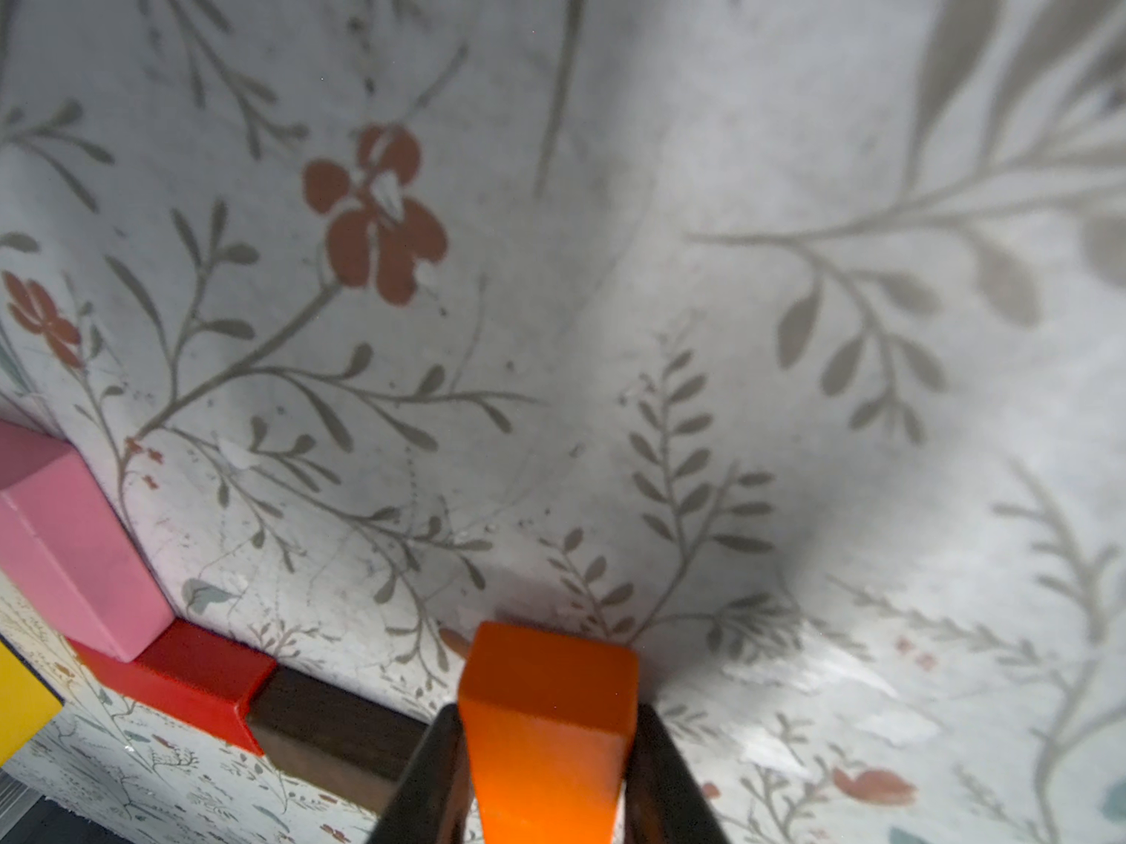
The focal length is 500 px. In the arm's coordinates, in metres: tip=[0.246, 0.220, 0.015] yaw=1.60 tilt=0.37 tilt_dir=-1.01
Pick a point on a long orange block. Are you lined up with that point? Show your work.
Long orange block: at (545, 693)
Where the gripper would land: (562, 722)
Offset right in the image ≈ -0.002 m
Offset up in the image ≈ 0.016 m
Image right, in the arm's axes = (cos(yaw), sin(yaw)) = (cos(1.60), sin(1.60)) = (-0.029, 1.000)
Image up, in the arm's axes = (-sin(yaw), cos(yaw)) = (-1.000, -0.029)
Move = offset right · image right + offset up · image up = -0.002 · (-0.029, 1.000) + 0.016 · (-1.000, -0.029) = (-0.016, -0.002) m
Target = tip + move = (0.246, 0.220) + (-0.016, -0.002) = (0.230, 0.218) m
Distance to move = √((-0.016)² + (-0.002)²) = 0.016 m
Lined up (within 0.02 m)? 0.016 < 0.02, so yes
